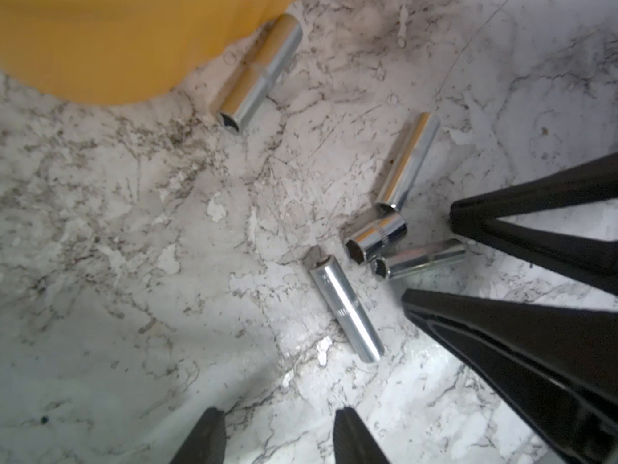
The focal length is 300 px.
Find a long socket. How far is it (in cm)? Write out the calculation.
Location: (329, 277)
Edges: (319, 260), (376, 361)
Span in the image = √((376 - 319)² + (361 - 260)²) = 116 px
Real span ≈ 4.8 cm
Distance = focal length · real span / span in the image = 300 · 4.8 / 116 = 12.4 cm
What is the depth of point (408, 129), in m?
0.139
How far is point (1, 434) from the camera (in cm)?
9.1
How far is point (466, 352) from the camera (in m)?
0.110
